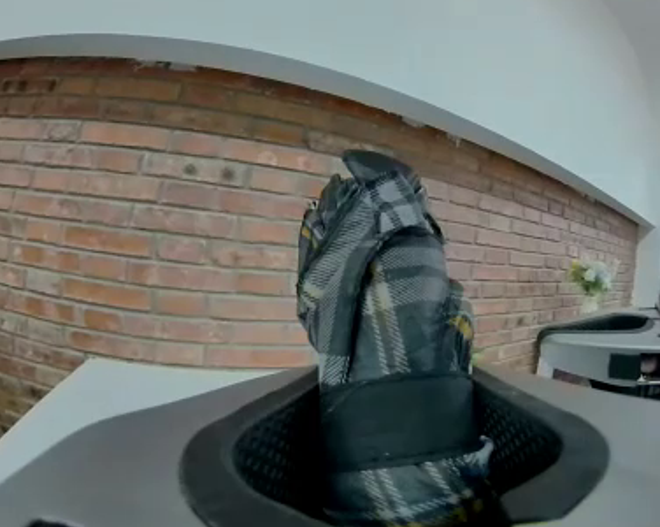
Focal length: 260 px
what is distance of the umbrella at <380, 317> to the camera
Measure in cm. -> 7.5cm
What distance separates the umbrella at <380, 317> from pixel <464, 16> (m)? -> 0.915m
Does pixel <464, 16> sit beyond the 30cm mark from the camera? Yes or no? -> yes
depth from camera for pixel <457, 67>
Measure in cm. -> 53.6cm
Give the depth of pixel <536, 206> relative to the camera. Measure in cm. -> 84.5cm
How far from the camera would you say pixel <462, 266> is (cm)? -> 78.0cm
